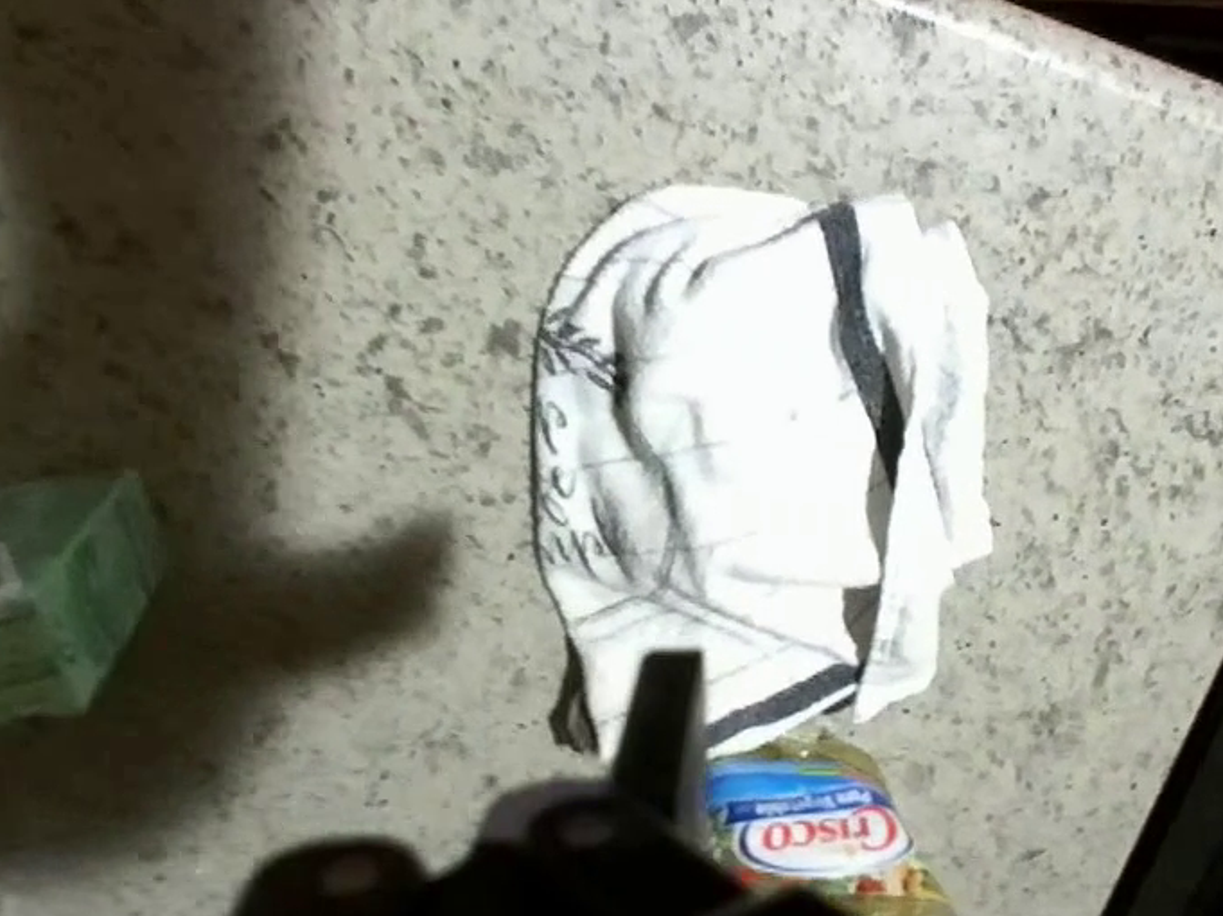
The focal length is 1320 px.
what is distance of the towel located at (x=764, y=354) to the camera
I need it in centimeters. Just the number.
45.3
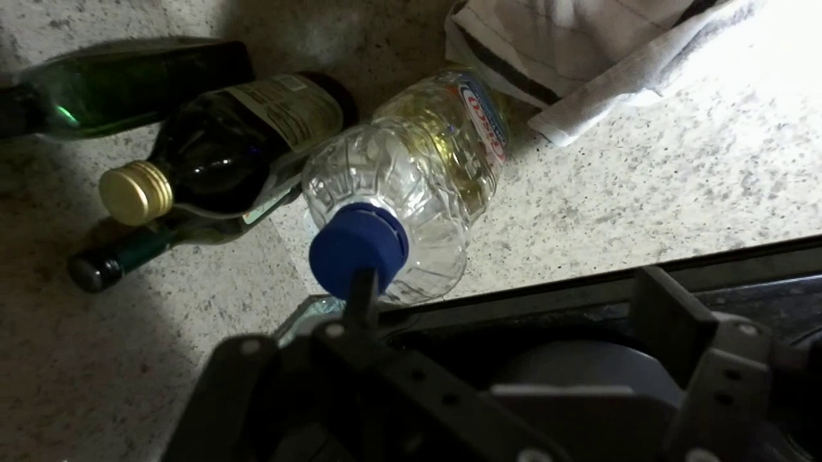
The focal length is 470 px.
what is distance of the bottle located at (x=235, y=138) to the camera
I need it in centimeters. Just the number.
32.5
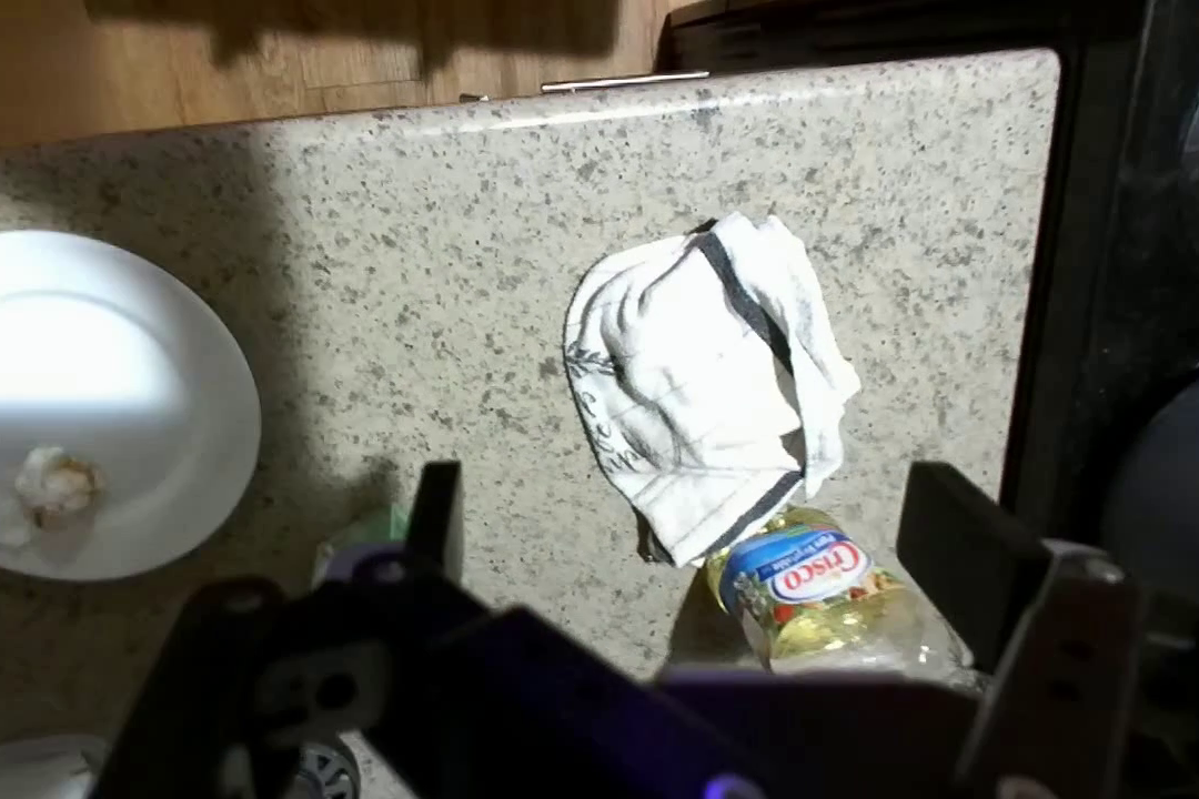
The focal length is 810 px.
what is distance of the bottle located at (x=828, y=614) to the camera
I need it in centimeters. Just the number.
49.3
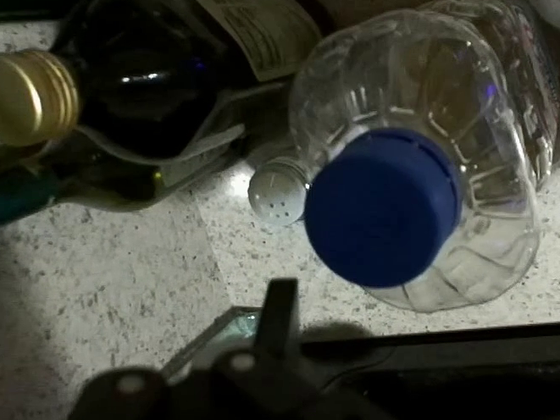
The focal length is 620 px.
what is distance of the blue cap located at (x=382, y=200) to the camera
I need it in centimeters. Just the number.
16.2
